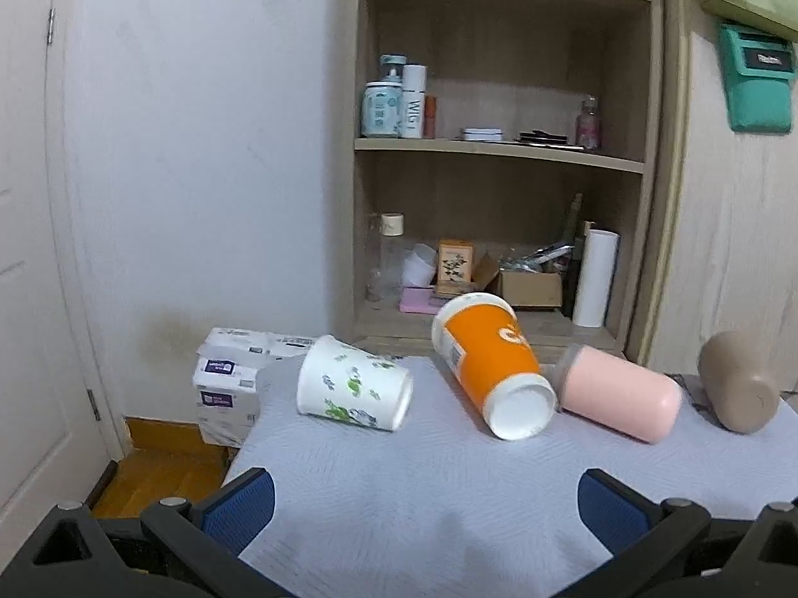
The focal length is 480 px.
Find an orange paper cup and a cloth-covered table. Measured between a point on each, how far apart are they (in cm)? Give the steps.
Orange paper cup: pixel (492, 364), depth ≈ 38.4 cm
Cloth-covered table: pixel (415, 490), depth ≈ 32.8 cm
Offset in the image plane ≈ 10.8 cm
Depth offset = 38.4 − 32.8 = 5.6 cm
Straight-line distance = √(offset in the image plane² + depth offset²) = √(10.8² + 5.6²) = 12.2 cm
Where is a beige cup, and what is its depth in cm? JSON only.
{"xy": [737, 381], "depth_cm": 38.1}
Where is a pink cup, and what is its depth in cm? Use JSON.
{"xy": [618, 391], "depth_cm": 38.2}
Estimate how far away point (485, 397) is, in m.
0.377
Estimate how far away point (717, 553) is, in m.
0.081
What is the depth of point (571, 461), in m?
0.365
